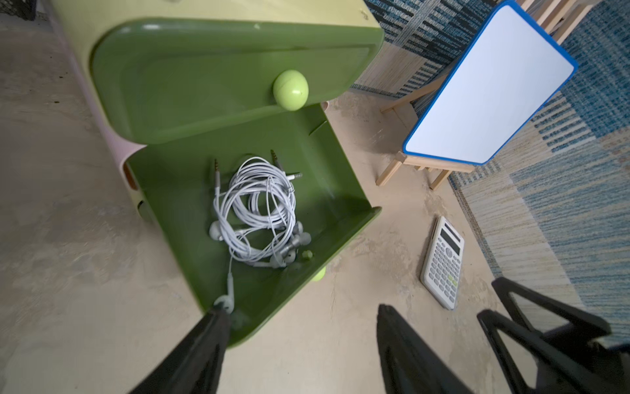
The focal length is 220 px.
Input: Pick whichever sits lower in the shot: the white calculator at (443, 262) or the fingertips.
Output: the fingertips
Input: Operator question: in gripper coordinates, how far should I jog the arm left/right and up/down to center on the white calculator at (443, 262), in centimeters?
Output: right 26.8 centimeters; down 21.9 centimeters
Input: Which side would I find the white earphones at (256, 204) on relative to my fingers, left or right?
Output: left
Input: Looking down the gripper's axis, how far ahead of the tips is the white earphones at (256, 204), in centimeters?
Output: 12.8 centimeters
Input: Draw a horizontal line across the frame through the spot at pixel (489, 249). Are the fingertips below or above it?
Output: below
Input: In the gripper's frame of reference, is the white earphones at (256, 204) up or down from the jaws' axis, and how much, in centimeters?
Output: down 2.2 centimeters
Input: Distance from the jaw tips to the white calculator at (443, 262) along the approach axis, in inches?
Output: 10.2 inches
